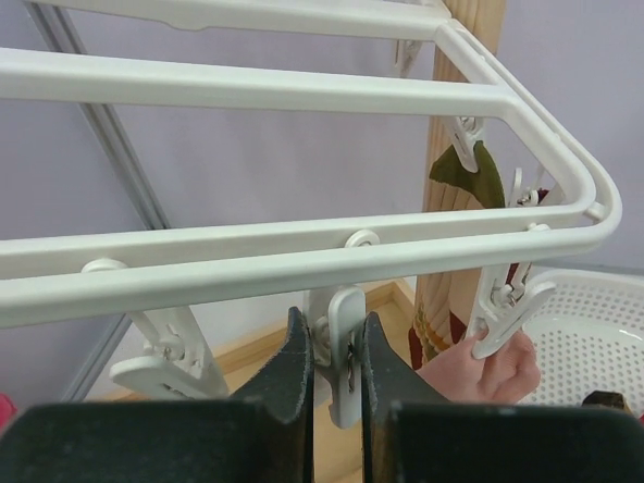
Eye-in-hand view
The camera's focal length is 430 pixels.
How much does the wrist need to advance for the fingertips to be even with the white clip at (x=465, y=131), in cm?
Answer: Around 16 cm.
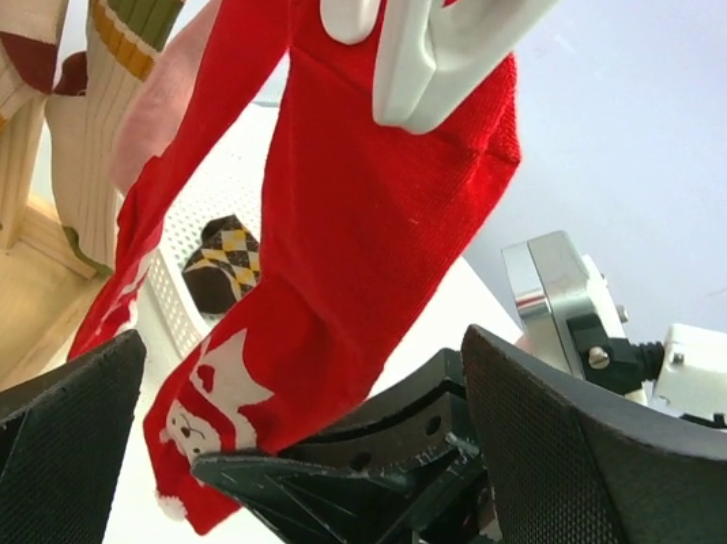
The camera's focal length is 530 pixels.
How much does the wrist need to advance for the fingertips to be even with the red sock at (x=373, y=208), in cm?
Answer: Around 2 cm.
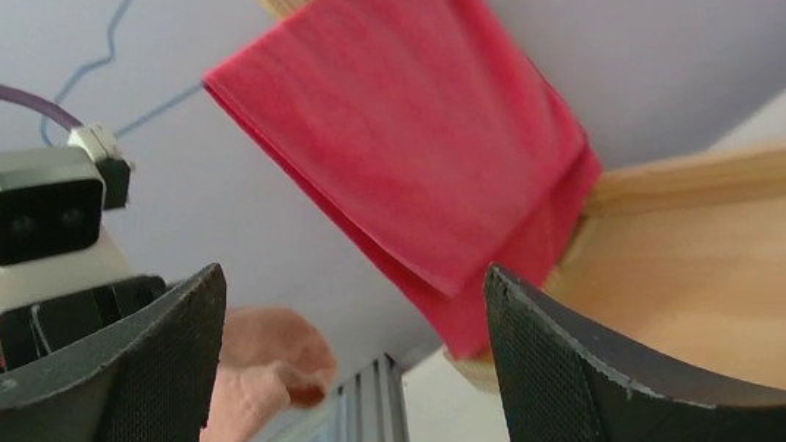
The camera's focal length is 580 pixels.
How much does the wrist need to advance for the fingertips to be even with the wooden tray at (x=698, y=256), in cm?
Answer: Around 18 cm.
